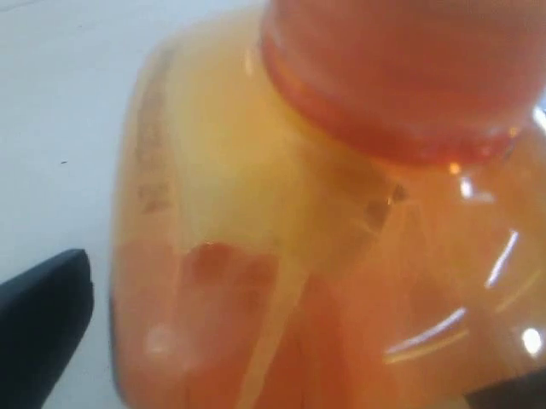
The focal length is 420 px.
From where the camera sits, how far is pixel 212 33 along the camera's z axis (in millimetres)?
394

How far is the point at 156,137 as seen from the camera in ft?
1.020

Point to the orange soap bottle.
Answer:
[281, 214]

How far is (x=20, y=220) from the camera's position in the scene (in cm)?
26.8

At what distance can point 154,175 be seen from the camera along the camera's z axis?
0.955 ft

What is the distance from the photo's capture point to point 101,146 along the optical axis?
1.007 ft

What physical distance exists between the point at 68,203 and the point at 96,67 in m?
0.132

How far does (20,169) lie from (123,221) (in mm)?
83

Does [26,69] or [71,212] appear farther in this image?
[26,69]

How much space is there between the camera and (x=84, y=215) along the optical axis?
0.275 m

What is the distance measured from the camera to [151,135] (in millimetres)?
312

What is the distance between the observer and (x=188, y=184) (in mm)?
290

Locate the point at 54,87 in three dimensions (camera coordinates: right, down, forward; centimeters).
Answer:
(-17.1, -7.7, 33.4)

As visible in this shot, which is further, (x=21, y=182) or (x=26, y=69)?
(x=26, y=69)

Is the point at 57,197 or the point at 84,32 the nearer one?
the point at 57,197

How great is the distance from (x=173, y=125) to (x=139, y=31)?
0.122 m

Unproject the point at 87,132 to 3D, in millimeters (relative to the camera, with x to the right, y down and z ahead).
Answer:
(-136, -39, 313)

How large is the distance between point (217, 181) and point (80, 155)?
0.100 m
